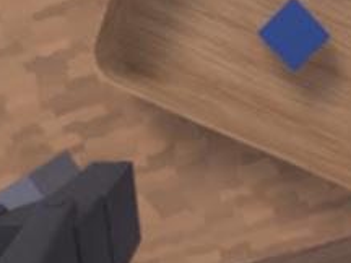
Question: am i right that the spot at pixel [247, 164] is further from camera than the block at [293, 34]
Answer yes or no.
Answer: yes

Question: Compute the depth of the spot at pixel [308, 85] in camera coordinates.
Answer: 40.4 cm

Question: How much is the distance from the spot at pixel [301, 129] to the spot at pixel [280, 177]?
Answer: 4.7 cm

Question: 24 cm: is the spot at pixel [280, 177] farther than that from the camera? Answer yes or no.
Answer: yes

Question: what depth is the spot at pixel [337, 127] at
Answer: 40.7 cm

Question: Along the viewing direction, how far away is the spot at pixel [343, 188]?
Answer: 42.1 cm

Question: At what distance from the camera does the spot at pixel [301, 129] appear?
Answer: 41.4 cm

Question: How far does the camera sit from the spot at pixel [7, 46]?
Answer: 45.7 cm

